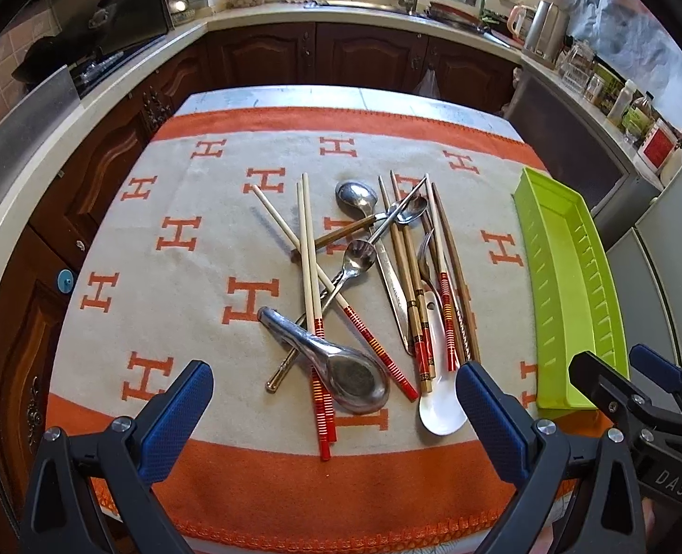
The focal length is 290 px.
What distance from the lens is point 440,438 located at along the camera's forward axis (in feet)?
0.61

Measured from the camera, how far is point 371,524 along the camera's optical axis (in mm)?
151

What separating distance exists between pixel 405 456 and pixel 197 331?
191 millimetres

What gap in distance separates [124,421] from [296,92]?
534 mm

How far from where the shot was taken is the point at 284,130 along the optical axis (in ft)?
1.18

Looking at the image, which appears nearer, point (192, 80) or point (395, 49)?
point (192, 80)

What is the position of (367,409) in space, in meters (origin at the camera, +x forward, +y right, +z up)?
(0.195, 0.020, -0.096)

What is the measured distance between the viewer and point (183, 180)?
301 mm

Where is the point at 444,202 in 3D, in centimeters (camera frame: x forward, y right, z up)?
(31.3, 12.0, 8.6)

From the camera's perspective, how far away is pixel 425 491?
16.6 centimetres

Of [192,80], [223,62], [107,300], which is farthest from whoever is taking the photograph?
[223,62]

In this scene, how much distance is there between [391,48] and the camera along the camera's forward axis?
2.346ft

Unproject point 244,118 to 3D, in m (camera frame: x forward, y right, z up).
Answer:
(0.375, -0.144, 0.242)

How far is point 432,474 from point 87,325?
1.103 ft

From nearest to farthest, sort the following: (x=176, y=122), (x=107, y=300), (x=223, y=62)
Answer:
(x=107, y=300) < (x=176, y=122) < (x=223, y=62)

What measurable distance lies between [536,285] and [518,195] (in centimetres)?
13.7

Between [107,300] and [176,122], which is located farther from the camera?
[176,122]

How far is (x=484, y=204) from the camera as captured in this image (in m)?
0.32

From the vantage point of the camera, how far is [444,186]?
0.33 meters

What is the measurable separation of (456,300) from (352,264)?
0.325ft

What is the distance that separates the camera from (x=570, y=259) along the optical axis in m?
0.29

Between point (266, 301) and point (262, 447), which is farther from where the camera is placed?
point (266, 301)

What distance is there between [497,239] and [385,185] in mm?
142
